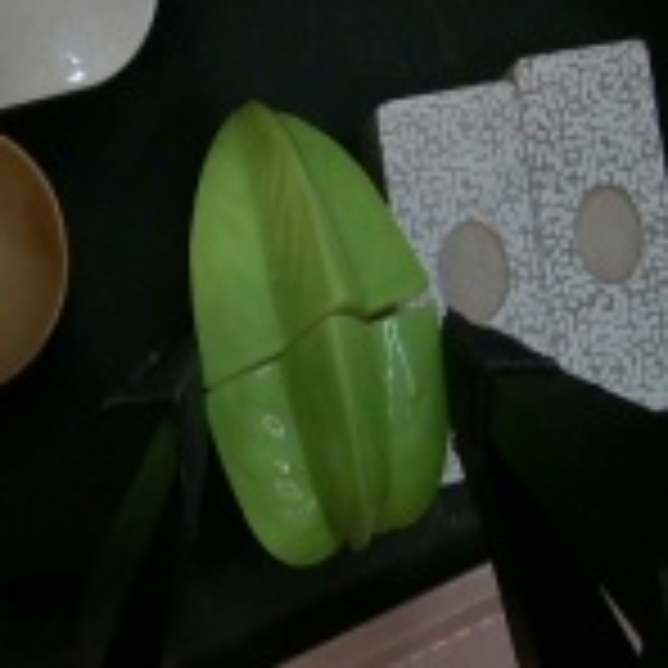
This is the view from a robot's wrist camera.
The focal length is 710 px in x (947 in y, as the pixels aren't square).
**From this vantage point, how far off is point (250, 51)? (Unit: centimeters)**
16.8 cm

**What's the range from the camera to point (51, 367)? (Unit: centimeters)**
15.6 cm

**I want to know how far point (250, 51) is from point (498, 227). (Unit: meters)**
0.066 m

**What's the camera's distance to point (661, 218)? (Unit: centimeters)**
16.7 cm

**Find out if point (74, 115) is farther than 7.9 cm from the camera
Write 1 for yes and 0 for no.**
1

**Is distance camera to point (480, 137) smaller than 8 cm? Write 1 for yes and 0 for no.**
0

